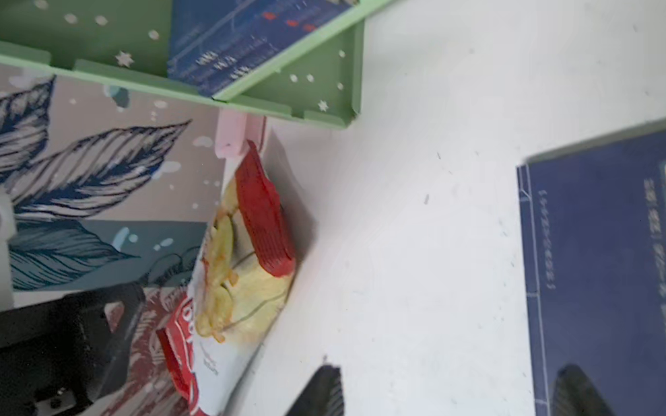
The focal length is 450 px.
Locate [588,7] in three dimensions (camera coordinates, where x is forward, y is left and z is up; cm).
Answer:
(21.9, -14.2, 10.5)

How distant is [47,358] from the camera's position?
35.5cm

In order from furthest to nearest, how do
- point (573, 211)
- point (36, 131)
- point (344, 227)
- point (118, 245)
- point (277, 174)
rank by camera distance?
point (118, 245)
point (36, 131)
point (277, 174)
point (344, 227)
point (573, 211)

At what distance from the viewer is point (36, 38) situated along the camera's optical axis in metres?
0.32

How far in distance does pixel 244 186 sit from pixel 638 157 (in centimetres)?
41.5

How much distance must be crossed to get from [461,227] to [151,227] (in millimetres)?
545

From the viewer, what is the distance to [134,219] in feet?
2.37

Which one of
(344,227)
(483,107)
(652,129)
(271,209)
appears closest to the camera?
(652,129)

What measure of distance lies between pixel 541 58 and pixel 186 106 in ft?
1.98

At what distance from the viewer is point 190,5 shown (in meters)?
0.30

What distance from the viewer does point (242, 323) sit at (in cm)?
49.6

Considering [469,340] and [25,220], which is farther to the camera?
[25,220]

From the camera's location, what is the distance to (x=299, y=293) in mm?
481

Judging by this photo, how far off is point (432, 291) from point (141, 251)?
20.54 inches

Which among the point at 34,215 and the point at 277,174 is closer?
the point at 277,174

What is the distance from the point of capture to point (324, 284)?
443mm

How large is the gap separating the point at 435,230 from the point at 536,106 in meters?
0.11

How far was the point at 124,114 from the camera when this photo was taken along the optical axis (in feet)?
2.32

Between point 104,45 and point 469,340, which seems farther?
point 104,45

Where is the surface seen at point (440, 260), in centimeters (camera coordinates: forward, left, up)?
(31.4, -7.6, -3.4)

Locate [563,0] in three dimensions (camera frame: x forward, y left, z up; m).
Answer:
(0.233, -0.135, 0.114)

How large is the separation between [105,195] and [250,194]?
281 millimetres

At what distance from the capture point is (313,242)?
46.8 centimetres
